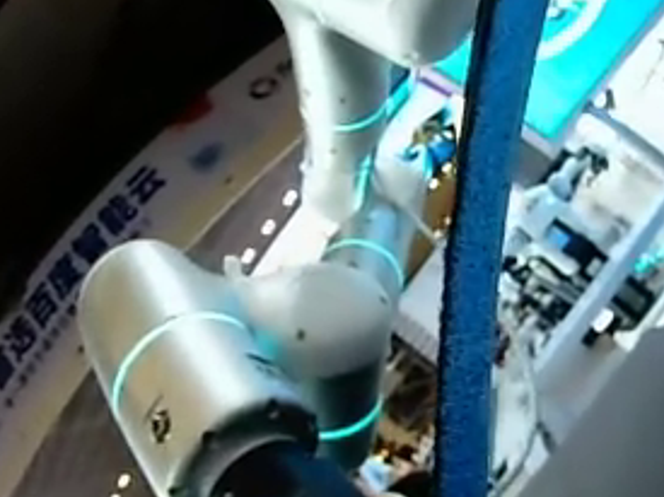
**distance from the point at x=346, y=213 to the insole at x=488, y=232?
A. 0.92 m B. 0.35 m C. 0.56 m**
C

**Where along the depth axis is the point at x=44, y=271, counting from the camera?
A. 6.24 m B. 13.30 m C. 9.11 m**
A

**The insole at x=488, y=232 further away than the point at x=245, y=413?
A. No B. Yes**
A

